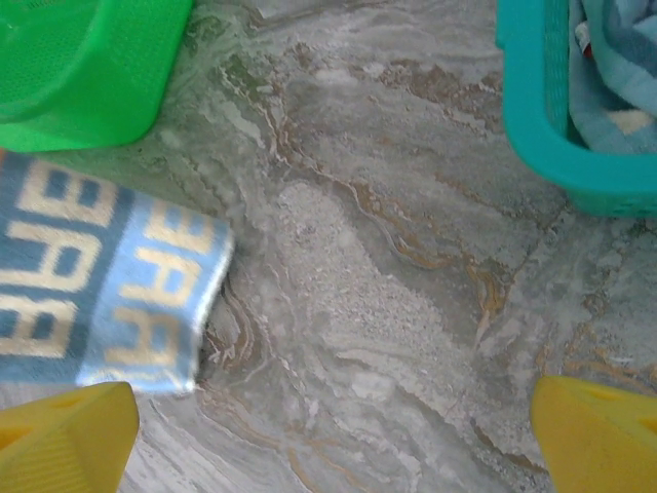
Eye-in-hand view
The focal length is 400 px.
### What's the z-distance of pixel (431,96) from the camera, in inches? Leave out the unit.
10.9

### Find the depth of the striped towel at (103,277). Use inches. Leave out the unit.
9.1

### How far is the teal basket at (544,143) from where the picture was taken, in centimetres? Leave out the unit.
13.1

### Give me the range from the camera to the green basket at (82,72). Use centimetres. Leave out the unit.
27.3

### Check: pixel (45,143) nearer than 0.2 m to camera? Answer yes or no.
no

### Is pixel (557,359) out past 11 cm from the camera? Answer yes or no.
yes

